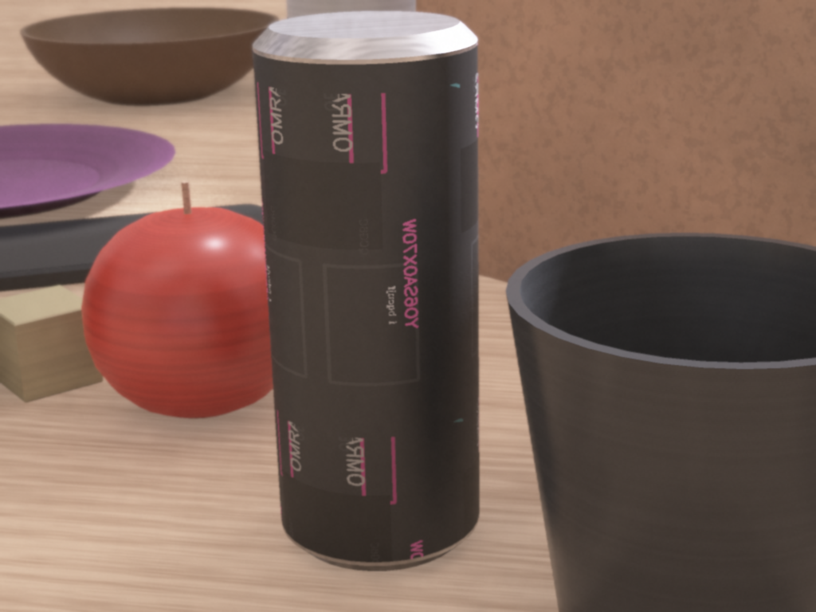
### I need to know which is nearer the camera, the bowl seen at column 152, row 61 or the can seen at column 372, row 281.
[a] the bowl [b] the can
[b]

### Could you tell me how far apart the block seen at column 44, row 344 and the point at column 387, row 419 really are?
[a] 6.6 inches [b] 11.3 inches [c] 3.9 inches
[a]

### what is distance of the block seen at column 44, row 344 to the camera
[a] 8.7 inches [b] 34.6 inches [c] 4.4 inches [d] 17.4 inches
[d]

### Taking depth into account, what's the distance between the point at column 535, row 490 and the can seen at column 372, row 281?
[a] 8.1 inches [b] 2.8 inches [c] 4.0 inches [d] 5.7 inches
[c]

